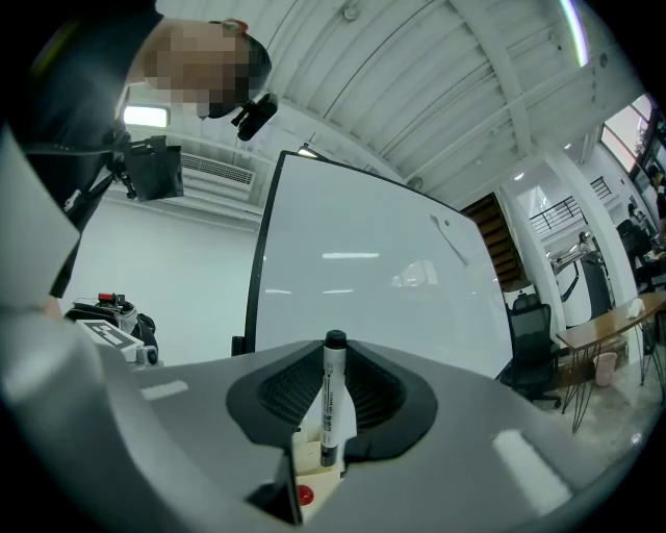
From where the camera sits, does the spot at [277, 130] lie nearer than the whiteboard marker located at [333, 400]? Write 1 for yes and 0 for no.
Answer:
0
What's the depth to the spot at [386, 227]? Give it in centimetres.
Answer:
47.9 cm
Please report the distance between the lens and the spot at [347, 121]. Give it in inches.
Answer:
48.9 in
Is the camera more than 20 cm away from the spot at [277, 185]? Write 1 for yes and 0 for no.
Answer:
1
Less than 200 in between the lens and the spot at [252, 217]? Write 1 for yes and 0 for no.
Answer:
1
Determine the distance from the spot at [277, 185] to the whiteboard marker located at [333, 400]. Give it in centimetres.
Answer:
47.2 cm
